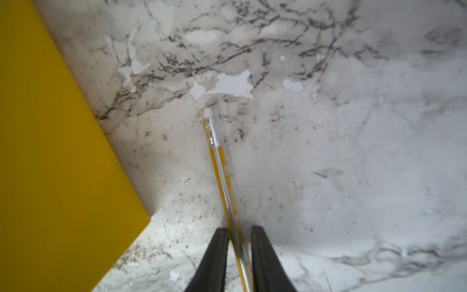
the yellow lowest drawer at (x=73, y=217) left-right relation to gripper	Left
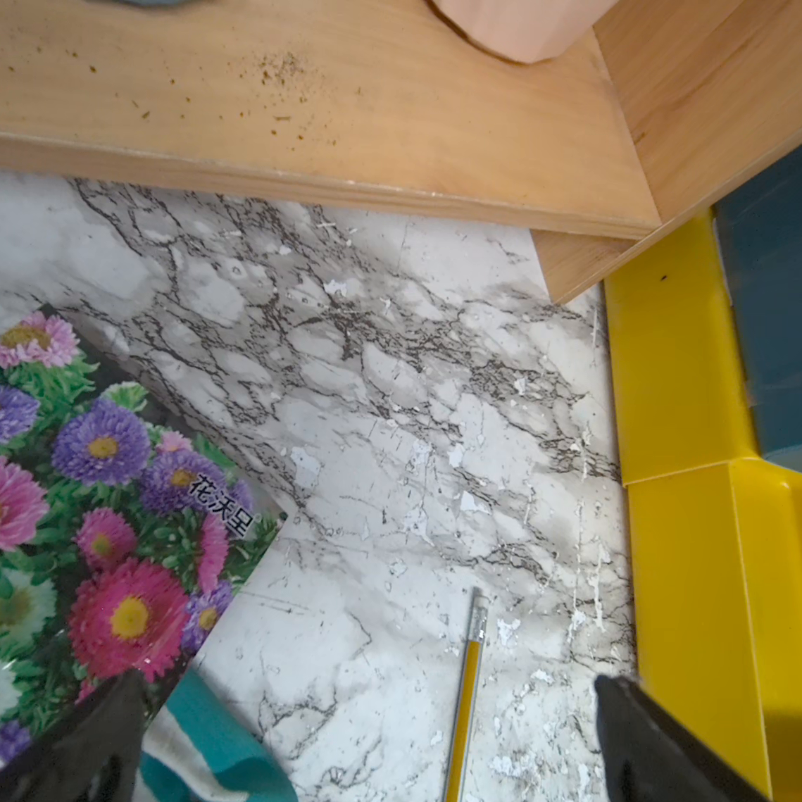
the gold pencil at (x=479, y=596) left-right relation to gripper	Right
